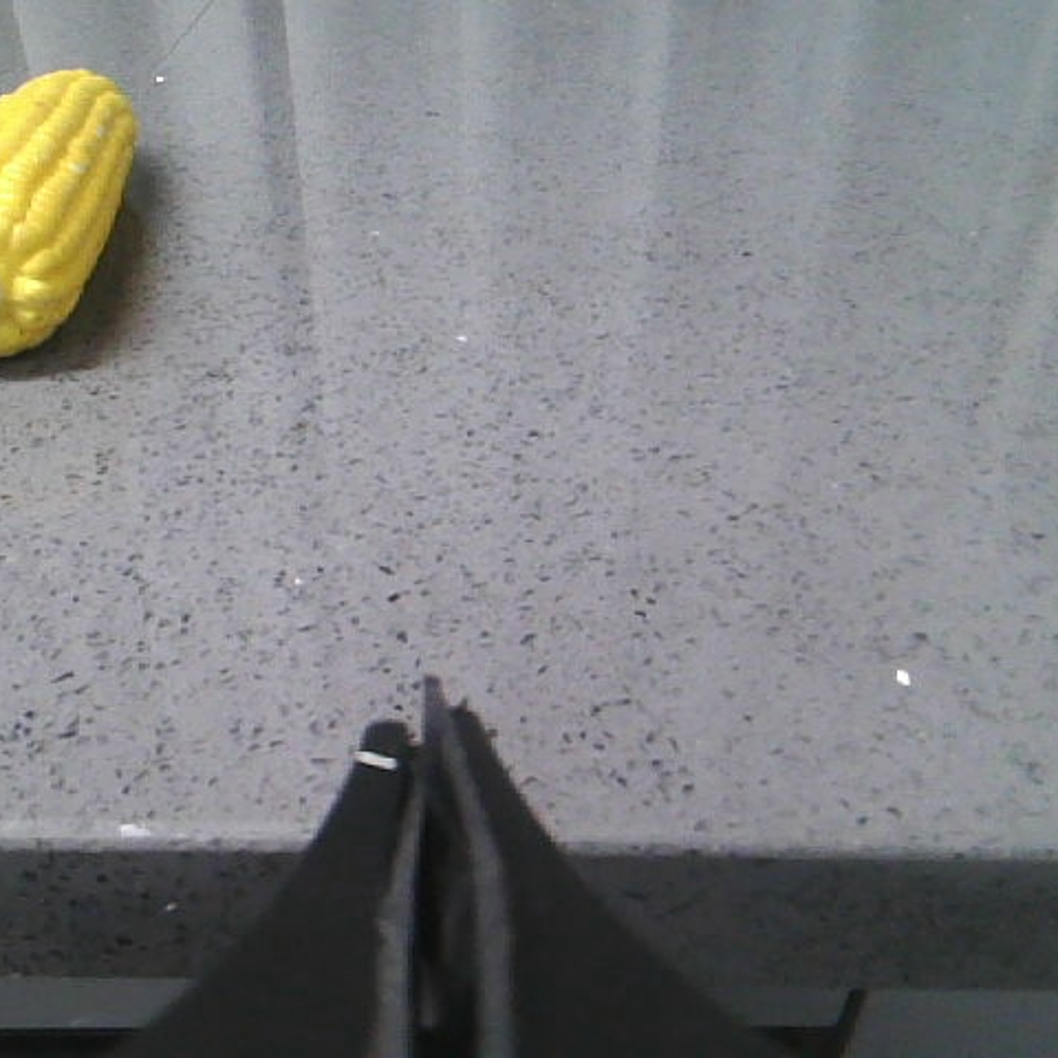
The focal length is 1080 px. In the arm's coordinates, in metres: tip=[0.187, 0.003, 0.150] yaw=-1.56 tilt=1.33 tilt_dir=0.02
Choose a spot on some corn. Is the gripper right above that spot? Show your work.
Corn: pixel (12, 210)
Spot straight below the gripper: (455, 1032)
Gap right in the image ≈ -0.100 m
Gap up in the image ≈ 0.185 m
Image right, in the arm's axes = (cos(yaw), sin(yaw)) = (cos(-1.56), sin(-1.56)) = (0.011, -1.000)
Image up, in the arm's axes = (-sin(yaw), cos(yaw)) = (1.000, 0.011)
Move = gap right × image right + gap up × image up = -0.100 × (0.011, -1.000) + 0.185 × (1.000, 0.011) = (0.184, 0.102) m
New position = tip + move = (0.187, 0.003) + (0.184, 0.102) = (0.371, 0.105) m
Length of the move = √(0.184² + 0.102²) = 0.210 m
Lined up (within 0.02 m)? 0.210 ≥ 0.02, so no
